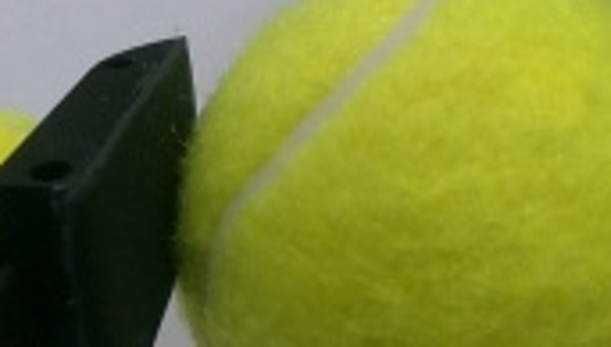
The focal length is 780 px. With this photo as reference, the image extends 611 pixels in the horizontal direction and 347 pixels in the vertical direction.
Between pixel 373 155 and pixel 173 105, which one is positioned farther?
pixel 173 105

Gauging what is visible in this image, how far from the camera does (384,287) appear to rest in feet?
0.26

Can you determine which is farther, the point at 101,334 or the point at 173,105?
the point at 173,105

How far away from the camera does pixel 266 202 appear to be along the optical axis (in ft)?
0.28

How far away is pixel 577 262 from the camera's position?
75 mm

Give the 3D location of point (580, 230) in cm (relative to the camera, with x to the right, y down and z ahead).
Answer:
(2.8, 0.6, 7.5)

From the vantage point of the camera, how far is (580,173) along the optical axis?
0.248 feet

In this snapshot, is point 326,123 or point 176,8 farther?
point 176,8

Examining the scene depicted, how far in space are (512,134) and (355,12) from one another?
0.02 m

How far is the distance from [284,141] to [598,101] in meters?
0.03

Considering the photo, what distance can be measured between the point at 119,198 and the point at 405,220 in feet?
0.10

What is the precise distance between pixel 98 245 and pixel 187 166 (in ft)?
0.07

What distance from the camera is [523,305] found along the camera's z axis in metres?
0.07

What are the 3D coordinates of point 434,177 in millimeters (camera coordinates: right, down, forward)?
(13, 0, 76)

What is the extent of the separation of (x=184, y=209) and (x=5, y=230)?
0.078 feet

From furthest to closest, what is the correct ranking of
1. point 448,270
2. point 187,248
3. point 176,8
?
point 176,8, point 187,248, point 448,270

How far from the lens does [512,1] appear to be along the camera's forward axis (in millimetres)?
85

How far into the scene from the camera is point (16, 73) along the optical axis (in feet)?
1.15

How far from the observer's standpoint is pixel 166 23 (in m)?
0.37

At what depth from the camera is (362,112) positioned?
0.264 ft

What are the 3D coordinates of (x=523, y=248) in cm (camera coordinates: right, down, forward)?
(2.2, 0.7, 7.5)

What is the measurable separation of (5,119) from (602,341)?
0.694 ft

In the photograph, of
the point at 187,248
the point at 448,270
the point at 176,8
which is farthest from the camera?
the point at 176,8
